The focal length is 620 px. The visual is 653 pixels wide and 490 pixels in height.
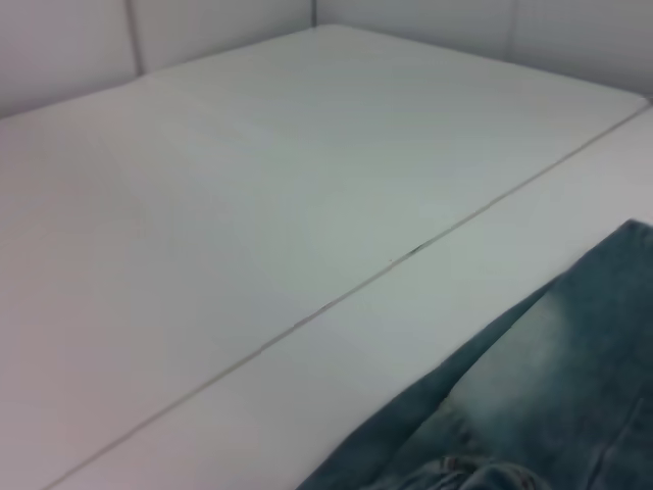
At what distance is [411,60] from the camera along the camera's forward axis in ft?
3.184

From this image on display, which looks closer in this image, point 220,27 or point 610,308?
point 610,308

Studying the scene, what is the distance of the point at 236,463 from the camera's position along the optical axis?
1.170ft

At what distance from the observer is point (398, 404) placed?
385mm

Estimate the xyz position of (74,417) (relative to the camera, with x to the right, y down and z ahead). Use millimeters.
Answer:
(-152, 105, 390)

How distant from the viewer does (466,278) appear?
49.7 cm

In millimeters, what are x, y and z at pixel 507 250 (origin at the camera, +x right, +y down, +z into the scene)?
(159, 2, 529)

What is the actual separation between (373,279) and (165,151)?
34.0 cm

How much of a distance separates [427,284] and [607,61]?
22.02 inches

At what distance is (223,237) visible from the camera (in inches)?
21.98

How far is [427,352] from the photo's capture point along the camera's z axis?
16.84 inches

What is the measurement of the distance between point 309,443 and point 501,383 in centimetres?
12.5

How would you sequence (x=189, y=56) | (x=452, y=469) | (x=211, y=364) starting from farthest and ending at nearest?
(x=189, y=56), (x=211, y=364), (x=452, y=469)

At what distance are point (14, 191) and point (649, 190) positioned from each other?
0.633 meters

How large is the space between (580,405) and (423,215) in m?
0.245

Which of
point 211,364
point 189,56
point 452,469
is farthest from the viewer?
point 189,56

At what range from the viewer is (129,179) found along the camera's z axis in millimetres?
661

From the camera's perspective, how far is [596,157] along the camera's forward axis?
2.192 ft

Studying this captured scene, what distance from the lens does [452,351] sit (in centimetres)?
42.9

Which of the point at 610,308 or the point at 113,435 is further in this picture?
the point at 610,308

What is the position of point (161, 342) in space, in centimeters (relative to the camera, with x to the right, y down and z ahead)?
(-11.3, 6.7, 44.4)

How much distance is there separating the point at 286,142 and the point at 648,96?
49.4 cm
